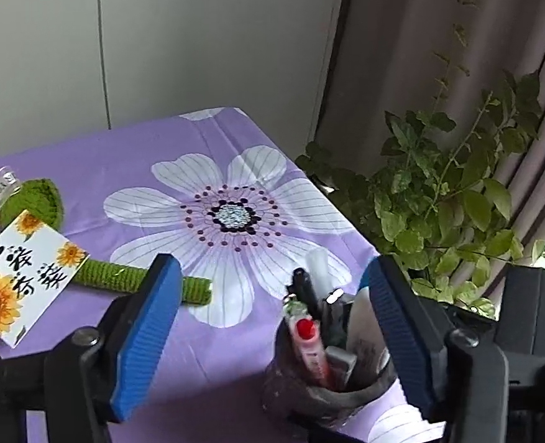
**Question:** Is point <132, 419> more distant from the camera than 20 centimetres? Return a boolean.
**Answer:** True

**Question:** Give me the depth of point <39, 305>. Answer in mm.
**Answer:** 259 millimetres

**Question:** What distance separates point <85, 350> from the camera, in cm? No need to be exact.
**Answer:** 8 centimetres

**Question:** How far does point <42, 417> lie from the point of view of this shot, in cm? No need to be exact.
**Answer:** 22 centimetres

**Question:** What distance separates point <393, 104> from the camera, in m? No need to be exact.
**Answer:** 0.82 metres

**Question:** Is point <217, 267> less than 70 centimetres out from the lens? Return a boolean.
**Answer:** True

